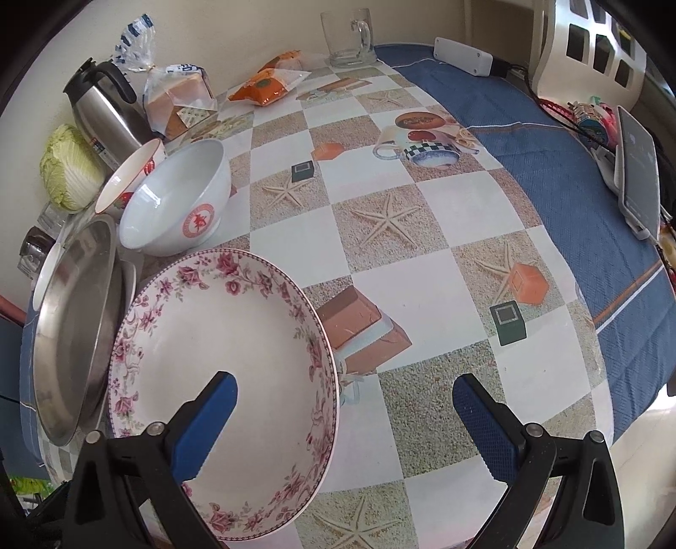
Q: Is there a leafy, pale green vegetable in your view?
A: Yes, there is a pale green cabbage on the left.
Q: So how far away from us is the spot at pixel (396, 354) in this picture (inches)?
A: roughly 5.4 in
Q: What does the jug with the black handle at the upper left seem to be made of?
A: Shiny metal, likely stainless steel
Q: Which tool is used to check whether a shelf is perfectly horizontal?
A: A spirit level
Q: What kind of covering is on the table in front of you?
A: A checkered tablecloth with starfish pictures
